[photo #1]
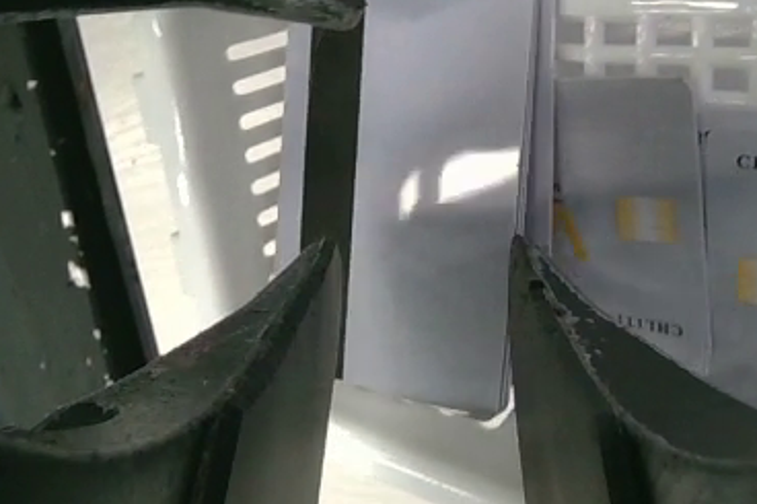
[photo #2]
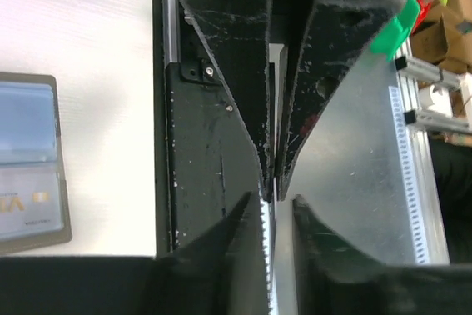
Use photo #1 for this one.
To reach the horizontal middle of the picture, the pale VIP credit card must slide left.
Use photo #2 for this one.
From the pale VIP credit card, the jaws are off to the right as seen in the photo.
